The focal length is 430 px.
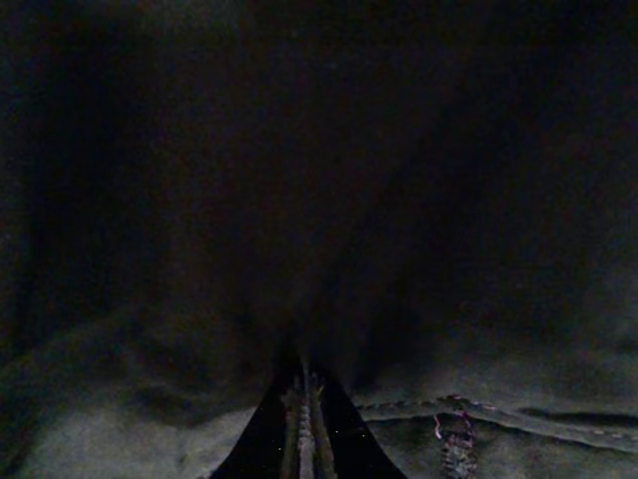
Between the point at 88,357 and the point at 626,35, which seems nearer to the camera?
the point at 626,35

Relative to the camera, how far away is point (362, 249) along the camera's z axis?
85mm

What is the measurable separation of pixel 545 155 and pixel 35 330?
0.11 metres

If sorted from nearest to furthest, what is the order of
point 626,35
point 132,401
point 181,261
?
point 626,35 → point 181,261 → point 132,401

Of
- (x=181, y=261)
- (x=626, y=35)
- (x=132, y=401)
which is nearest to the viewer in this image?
(x=626, y=35)

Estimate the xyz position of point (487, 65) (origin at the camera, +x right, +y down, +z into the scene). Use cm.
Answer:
(2.6, -2.7, 6.7)

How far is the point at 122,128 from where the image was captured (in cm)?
7.5

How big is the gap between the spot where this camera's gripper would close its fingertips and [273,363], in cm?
1.0

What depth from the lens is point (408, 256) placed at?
0.279ft

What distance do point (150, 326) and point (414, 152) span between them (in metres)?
0.07

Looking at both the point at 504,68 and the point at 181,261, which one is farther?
the point at 181,261

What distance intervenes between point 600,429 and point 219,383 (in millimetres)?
91

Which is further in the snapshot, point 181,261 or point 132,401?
point 132,401

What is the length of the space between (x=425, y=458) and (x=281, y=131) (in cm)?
8.7

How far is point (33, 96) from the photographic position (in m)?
0.07

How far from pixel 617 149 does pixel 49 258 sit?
11.0 centimetres

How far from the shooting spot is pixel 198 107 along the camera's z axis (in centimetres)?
7.2

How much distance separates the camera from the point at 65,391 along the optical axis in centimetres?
10.8

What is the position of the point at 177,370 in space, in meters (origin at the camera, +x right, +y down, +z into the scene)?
(-0.035, 0.032, 0.104)

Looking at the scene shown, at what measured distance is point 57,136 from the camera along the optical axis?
0.08 metres

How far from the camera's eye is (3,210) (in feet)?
0.28

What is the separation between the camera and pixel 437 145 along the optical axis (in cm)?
7.4

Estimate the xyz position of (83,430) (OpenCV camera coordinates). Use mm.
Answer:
(-64, 52, 113)

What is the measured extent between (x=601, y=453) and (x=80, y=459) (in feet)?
0.44

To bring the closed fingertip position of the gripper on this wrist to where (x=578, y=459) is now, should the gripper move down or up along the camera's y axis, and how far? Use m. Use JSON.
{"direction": "down", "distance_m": 0.019}

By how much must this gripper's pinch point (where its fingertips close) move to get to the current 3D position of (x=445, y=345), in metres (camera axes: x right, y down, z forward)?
(0.032, -0.011, 0.000)

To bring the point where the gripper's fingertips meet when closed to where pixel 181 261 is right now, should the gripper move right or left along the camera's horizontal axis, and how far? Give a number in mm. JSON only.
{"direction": "left", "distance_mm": 24}
